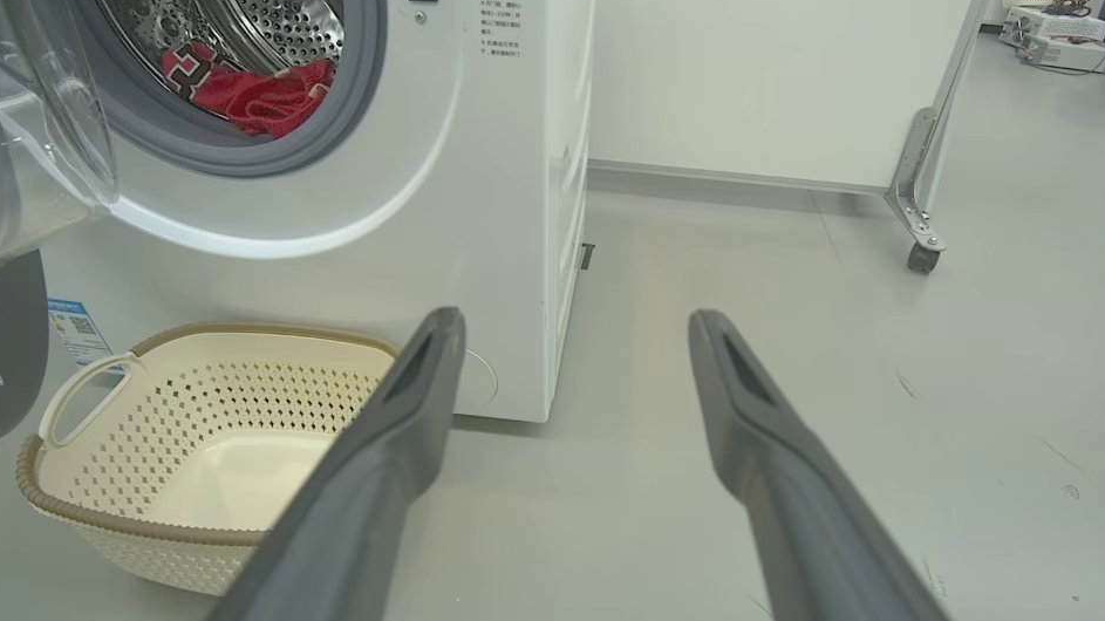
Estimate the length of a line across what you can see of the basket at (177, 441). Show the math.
Physical size ≈ 23.5 cm
Edges: (97, 550), (264, 325)
Size in the image = √((264 - 97)² + (550 - 325)²) = 280 px
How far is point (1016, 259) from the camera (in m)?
1.000
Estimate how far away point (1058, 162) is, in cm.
139.3
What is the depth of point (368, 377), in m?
0.585
